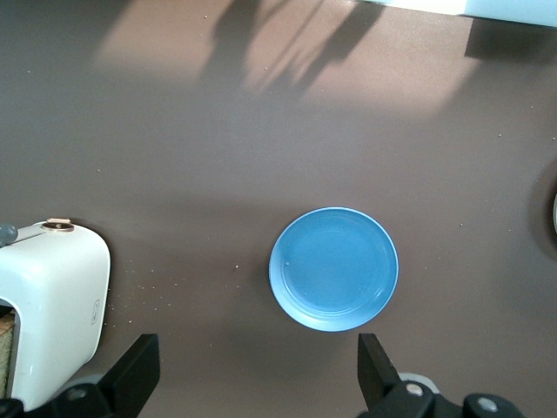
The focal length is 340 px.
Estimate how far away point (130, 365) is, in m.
0.122
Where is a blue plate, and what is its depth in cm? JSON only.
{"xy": [333, 266], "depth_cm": 53.5}
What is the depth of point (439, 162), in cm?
52.3
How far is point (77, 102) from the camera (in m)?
0.499
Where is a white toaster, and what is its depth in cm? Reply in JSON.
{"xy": [55, 267], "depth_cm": 39.9}
